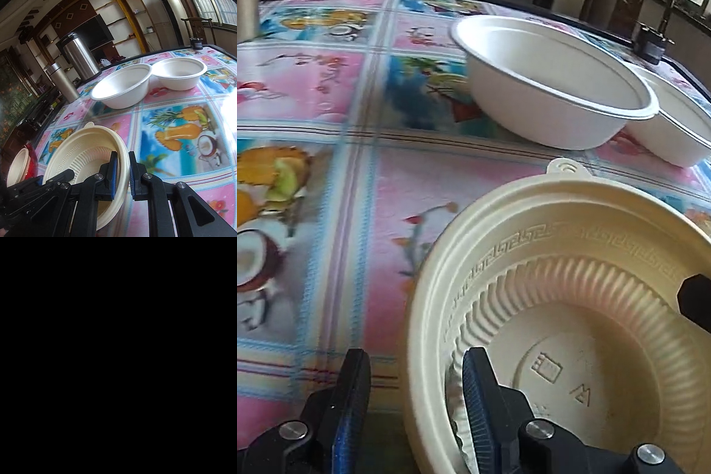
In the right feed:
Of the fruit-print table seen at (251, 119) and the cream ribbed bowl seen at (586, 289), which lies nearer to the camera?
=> I'd say the cream ribbed bowl.
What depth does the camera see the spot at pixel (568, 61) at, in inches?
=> 11.2 in from the camera.
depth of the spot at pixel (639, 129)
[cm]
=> Its depth is about 28.2 cm.
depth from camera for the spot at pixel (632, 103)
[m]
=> It's about 0.242 m away.
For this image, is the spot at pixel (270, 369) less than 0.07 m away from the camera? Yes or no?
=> No.
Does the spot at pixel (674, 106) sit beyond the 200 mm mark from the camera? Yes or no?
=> Yes.
